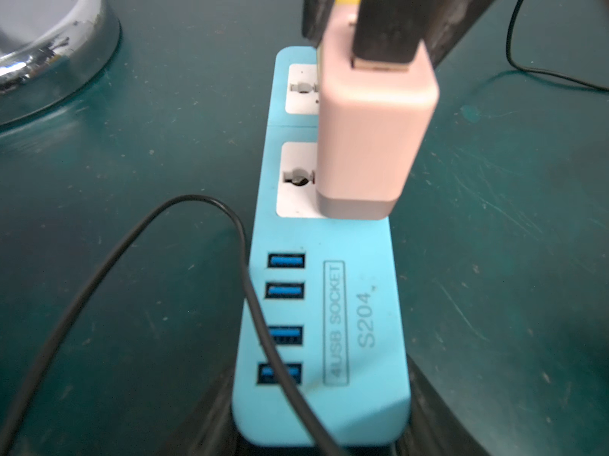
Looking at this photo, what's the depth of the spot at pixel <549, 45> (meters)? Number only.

0.175

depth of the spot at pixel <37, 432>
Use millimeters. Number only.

88

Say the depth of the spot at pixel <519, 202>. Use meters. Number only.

0.120

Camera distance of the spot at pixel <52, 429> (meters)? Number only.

0.088

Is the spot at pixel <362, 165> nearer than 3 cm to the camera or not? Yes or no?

No.

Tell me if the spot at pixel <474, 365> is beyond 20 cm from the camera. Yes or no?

No.

